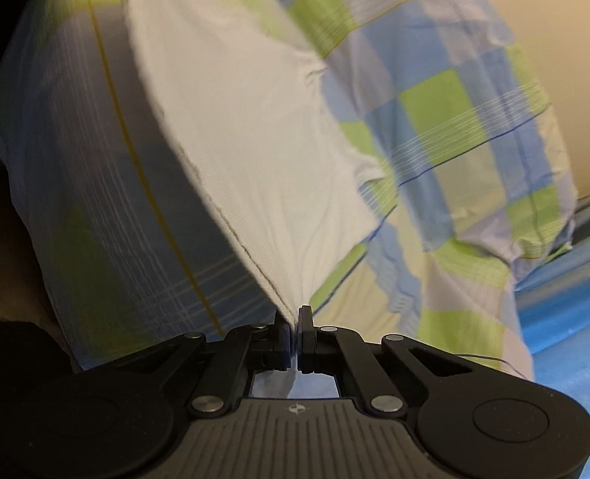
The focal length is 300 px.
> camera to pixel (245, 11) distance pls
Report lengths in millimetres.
347
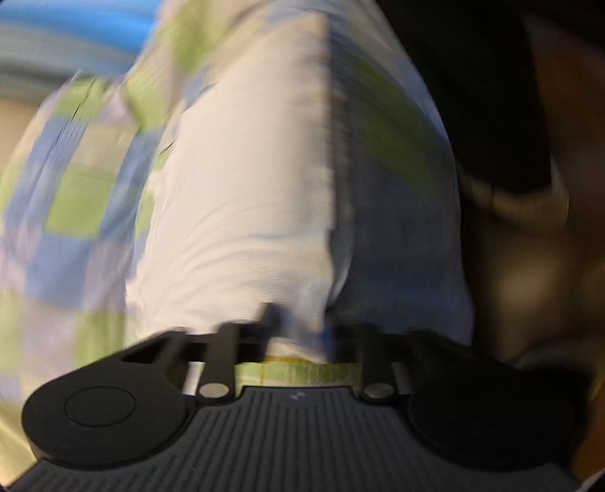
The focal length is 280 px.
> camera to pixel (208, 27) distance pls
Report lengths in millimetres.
430
